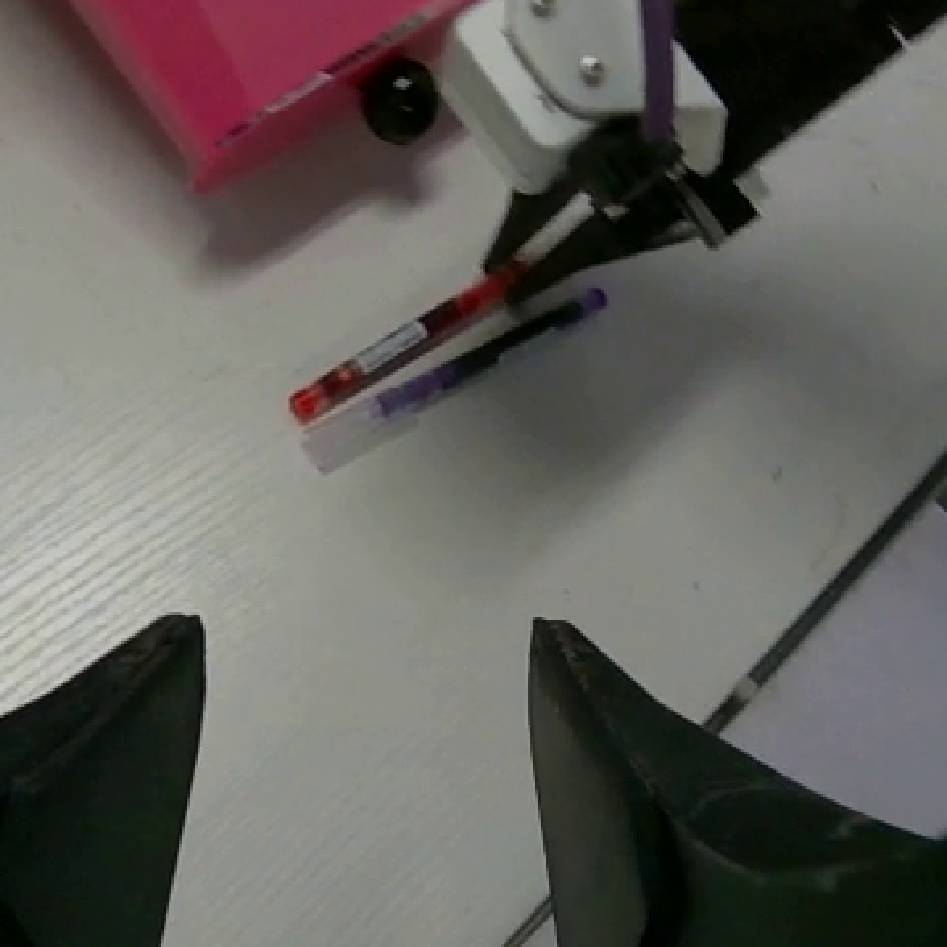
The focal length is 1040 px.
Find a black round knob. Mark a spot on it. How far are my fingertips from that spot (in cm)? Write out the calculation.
Where the fingertips would meet: at (362, 641), depth ≈ 14.9 cm
Black round knob: at (399, 98), depth ≈ 37.4 cm
Forward = object depth - fingertip depth = 37.4 - 14.9 = 22.5 cm
Right of the fingertips ≈ 0.5 cm
Down from the fingertips ≈ -17.1 cm
Distance = sqrt(forward^2 + right^2 + down^2) = sqrt(22.5^2 + 0.5^2 + (-17.1)^2) = 28.3 cm
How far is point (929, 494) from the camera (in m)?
0.43
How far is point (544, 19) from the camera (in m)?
0.23
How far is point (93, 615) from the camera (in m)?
0.33
